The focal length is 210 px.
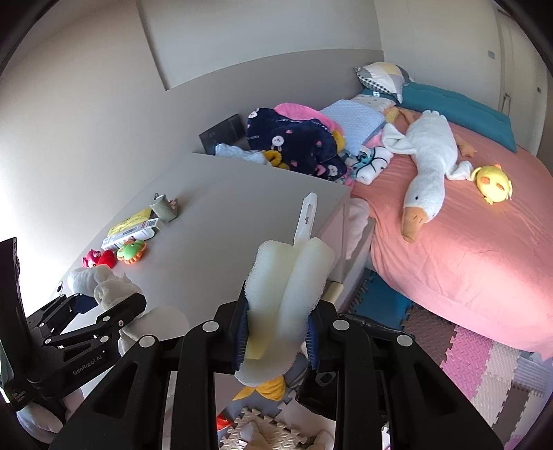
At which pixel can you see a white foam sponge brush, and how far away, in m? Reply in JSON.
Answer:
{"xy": [287, 277], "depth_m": 0.102}

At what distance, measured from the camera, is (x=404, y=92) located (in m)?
1.14

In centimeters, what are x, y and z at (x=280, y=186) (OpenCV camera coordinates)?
(0.8, -8.2, 36.6)

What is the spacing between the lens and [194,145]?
0.58m

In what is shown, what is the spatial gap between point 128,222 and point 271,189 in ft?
1.01

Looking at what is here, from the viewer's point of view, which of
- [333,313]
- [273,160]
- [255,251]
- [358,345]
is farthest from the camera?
[273,160]

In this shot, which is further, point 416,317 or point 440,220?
point 416,317

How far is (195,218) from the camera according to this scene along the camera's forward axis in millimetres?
359

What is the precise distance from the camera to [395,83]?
1123 millimetres

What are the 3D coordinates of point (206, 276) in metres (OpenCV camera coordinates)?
(-0.093, 0.059, 0.272)

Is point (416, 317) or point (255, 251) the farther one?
point (416, 317)

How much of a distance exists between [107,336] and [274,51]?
97.5 cm

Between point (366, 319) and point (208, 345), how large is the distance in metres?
0.73

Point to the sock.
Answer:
(93, 277)

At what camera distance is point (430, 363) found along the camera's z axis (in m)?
0.05

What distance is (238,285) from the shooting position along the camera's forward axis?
0.25 meters

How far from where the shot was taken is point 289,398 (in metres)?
0.68

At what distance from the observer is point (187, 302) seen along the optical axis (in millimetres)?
249

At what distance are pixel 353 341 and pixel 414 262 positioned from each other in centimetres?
75.0
